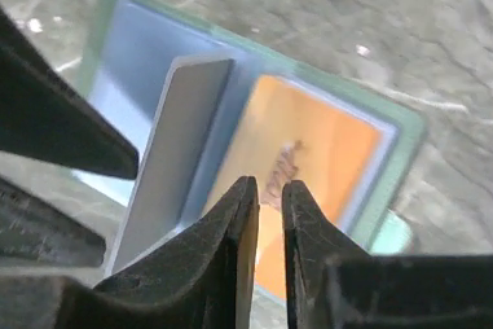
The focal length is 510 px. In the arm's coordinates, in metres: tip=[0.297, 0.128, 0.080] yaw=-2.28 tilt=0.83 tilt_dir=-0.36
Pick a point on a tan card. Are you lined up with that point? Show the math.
Tan card: pixel (293, 135)
Going straight down, the gripper lands at: (339, 147)
Error right in the image ≈ -0.021 m
Error up in the image ≈ 0.004 m
Image right, in the arm's axes = (cos(yaw), sin(yaw)) = (cos(-2.28), sin(-2.28)) = (-0.651, -0.759)
Image up, in the arm's axes = (-sin(yaw), cos(yaw)) = (0.759, -0.651)
Move = error right × image right + error up × image up = -0.021 × (-0.651, -0.759) + 0.004 × (0.759, -0.651) = (0.017, 0.013) m
Target = tip + move = (0.297, 0.128) + (0.017, 0.013) = (0.314, 0.141) m
Distance to move = √(0.017² + 0.013²) = 0.021 m
Lined up (within 0.02 m)? 0.021 ≥ 0.02, so no
